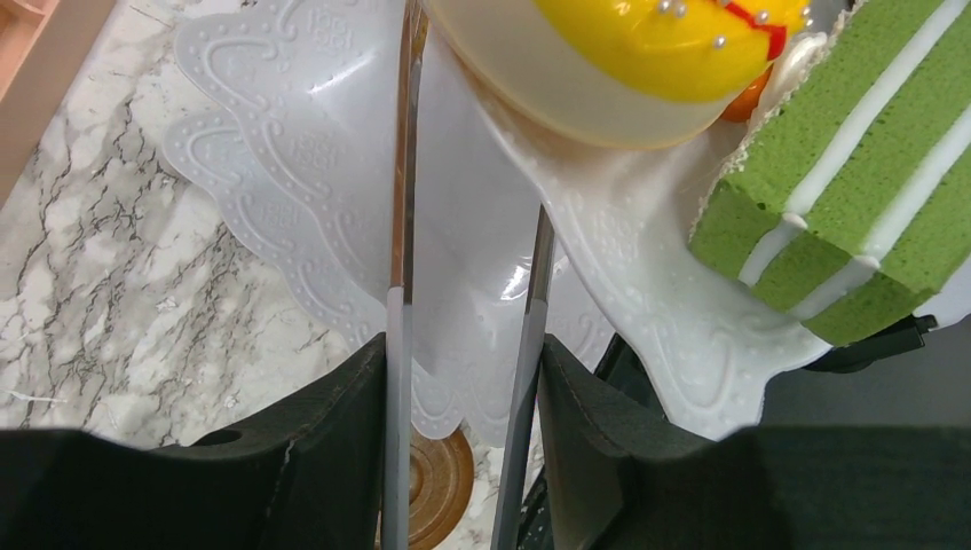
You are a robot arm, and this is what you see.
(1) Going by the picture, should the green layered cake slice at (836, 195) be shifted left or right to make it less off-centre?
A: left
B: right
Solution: A: left
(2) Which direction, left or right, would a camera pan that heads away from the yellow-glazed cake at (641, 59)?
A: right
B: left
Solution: B: left
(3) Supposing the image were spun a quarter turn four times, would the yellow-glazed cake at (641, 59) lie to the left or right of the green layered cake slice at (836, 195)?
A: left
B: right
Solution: A: left
